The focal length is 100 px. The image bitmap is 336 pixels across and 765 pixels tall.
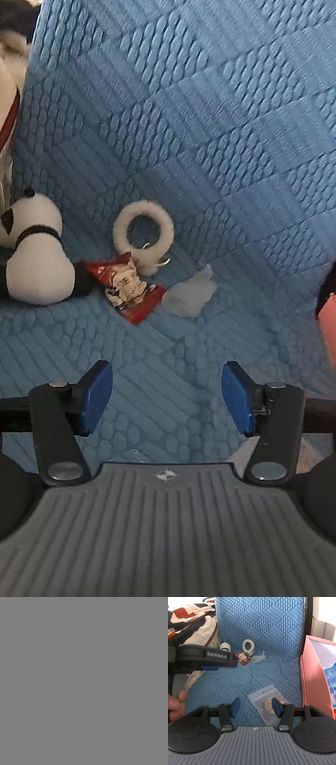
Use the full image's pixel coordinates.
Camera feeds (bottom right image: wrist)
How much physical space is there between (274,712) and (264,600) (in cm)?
36.2

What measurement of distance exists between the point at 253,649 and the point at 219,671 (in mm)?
163

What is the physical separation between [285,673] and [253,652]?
6.75 inches

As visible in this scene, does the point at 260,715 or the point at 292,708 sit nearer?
the point at 292,708

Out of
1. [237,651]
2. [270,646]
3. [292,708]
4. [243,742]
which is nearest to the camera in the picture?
[243,742]

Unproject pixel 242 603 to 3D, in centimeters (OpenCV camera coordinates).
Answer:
(-4.2, -29.3, 27.7)

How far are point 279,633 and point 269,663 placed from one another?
5.01 inches

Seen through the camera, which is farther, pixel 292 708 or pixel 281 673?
pixel 281 673

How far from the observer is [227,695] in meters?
0.27

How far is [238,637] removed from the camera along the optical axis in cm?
38.8

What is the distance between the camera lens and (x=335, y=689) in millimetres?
191

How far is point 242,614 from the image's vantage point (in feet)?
1.01

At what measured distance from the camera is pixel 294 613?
9.49 inches

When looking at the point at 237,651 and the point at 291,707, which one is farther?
the point at 237,651

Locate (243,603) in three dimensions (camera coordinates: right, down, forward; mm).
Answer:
(-37, -292, 277)

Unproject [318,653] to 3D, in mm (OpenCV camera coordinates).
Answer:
(245, -102, 284)

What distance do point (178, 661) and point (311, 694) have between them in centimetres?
23.7

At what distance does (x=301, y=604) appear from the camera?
0.21 meters

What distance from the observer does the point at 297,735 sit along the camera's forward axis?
0.154ft

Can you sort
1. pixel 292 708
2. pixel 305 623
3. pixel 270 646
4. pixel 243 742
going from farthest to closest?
pixel 270 646
pixel 305 623
pixel 292 708
pixel 243 742

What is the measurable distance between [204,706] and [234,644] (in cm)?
38.4

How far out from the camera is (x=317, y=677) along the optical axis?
0.15 meters

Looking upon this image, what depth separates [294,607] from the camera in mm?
228
